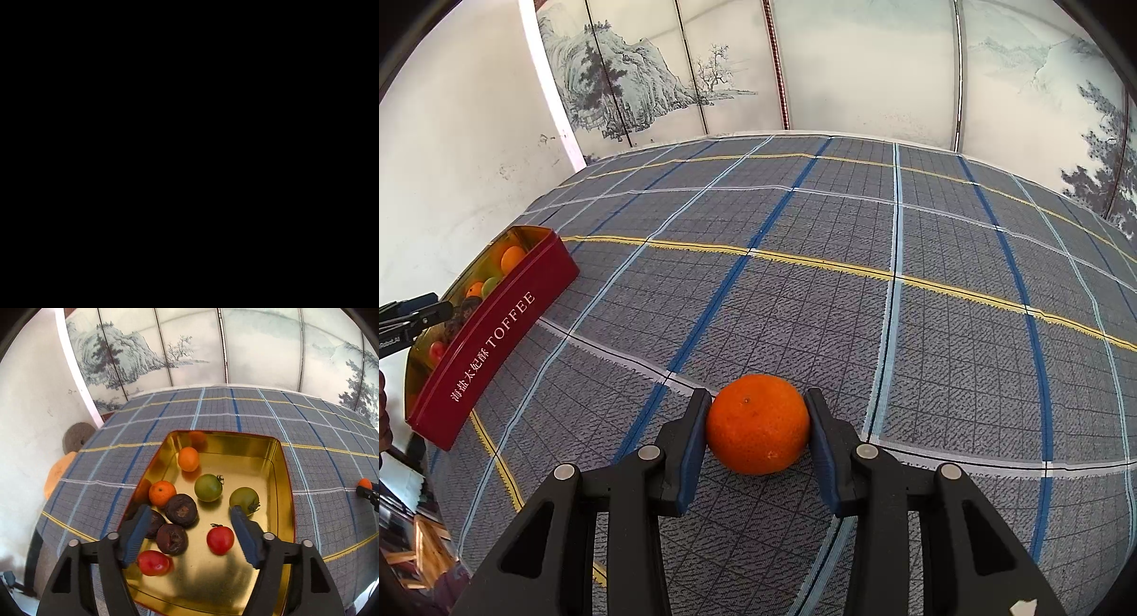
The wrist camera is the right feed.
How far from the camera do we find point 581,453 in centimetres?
12.3

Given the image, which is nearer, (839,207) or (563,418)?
(563,418)

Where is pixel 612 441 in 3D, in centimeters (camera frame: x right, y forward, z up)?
(-7.3, 12.7, -6.1)

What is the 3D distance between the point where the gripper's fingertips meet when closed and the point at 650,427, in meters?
0.055

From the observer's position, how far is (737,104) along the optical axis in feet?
2.649

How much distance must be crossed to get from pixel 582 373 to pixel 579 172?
2.250 ft

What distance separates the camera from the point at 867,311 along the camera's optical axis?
0.517 feet

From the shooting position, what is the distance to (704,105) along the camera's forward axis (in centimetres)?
92.8

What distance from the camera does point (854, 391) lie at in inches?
5.05

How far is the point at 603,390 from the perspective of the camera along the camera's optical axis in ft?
0.487

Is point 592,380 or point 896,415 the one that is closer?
point 896,415

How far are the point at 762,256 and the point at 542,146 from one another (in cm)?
193.6

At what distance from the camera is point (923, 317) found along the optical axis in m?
0.148

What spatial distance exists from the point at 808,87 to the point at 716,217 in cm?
67.8

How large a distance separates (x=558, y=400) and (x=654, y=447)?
0.387ft

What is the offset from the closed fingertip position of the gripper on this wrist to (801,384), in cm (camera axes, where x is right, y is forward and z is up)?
(2.1, 0.6, 0.7)

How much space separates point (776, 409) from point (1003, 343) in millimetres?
142

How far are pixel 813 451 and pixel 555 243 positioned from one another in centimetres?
25.1

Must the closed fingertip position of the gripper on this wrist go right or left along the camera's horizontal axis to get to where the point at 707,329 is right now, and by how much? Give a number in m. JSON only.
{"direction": "left", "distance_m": 0.029}

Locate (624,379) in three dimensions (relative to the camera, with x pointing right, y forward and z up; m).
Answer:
(-0.075, 0.152, -0.032)

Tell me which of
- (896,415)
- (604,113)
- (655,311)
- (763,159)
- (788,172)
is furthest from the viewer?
(604,113)

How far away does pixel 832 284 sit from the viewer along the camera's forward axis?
0.575ft

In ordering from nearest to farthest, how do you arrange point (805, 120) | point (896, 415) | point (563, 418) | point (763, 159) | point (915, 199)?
point (896, 415)
point (563, 418)
point (915, 199)
point (763, 159)
point (805, 120)

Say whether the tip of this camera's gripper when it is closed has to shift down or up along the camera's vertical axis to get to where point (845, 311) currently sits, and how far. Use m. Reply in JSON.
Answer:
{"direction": "up", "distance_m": 0.042}

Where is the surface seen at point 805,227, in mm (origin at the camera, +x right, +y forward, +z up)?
(39, 220, 74)

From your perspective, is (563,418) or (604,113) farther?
(604,113)

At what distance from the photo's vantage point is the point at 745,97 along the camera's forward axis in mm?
757
